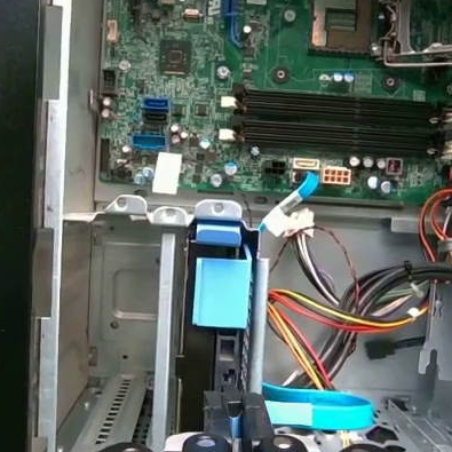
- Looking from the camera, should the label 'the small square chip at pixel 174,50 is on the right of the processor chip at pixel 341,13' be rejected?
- Yes
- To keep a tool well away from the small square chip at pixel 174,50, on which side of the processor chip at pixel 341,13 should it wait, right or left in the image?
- Right
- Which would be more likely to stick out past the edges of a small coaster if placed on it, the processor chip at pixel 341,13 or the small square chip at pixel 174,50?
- The processor chip
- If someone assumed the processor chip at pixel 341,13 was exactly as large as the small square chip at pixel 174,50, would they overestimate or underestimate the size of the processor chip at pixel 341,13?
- Underestimate
